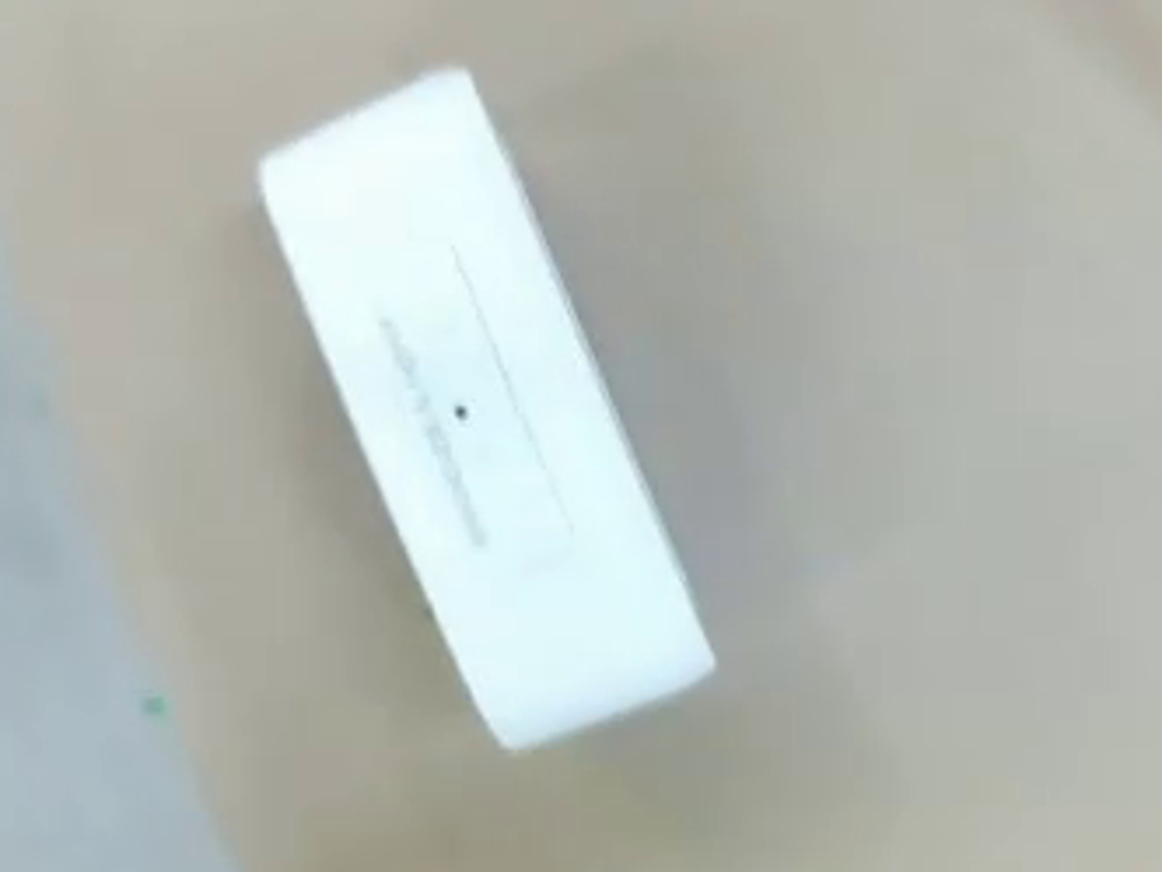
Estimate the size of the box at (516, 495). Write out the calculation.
Actual span: about 13.4 cm
Opposite edges: (354, 108), (609, 715)
Span in pixels = sqrt((609 - 354)^2 + (715 - 108)^2) = 658 px
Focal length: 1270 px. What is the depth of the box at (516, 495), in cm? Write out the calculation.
Depth = focal length * actual span / span in pixels = 1270 * 13.4 / 658 = 25.9 cm
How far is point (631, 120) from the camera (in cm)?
30.6
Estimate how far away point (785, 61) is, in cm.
30.7
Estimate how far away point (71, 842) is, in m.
1.200
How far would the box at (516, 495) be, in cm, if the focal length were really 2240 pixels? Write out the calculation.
Depth = focal length * actual span / span in pixels = 2240 * 13.4 / 658 = 45.6 cm
